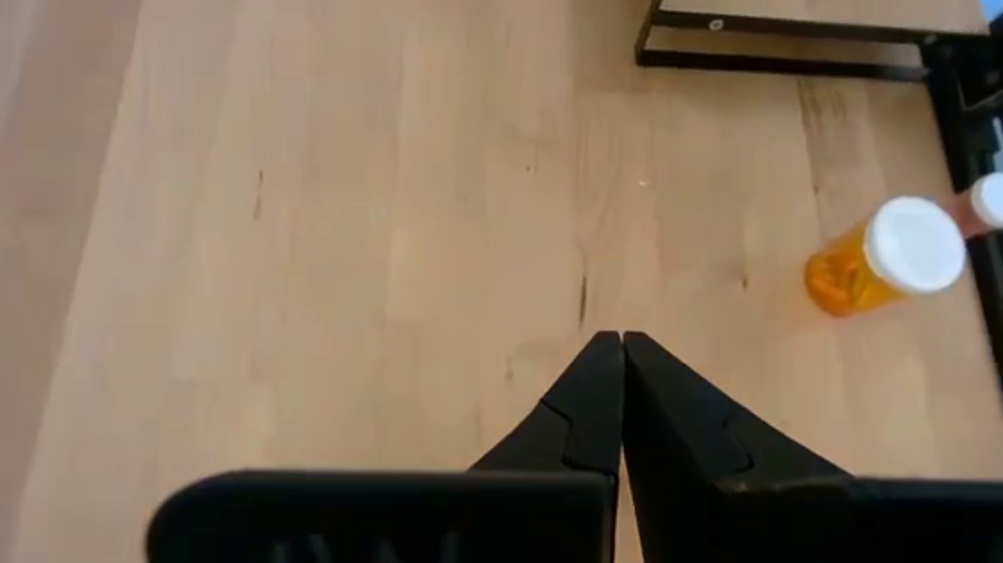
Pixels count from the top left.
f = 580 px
How long is the orange bottle located at 894,258 in reality? [inches] Roughly is fine.
Answer: It's about 3 inches long.
Does the orange bottle located at 894,258 stretch wider than 2 inches?
Answer: no
